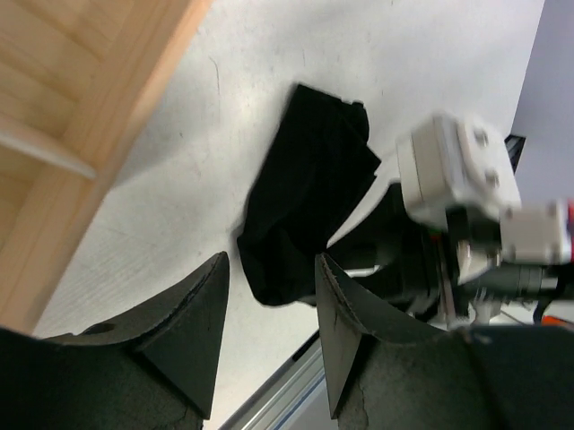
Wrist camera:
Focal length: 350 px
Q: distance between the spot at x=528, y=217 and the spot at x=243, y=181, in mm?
roughly 158 millimetres
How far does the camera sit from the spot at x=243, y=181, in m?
0.234 metres or so.
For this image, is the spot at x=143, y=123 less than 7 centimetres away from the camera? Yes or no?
no
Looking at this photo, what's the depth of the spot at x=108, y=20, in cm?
The spot at x=108, y=20 sits about 14.5 centimetres away.
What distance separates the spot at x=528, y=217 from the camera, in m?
I'd say 0.142 metres.
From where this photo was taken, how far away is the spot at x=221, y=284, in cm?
Approximately 12.8 centimetres.
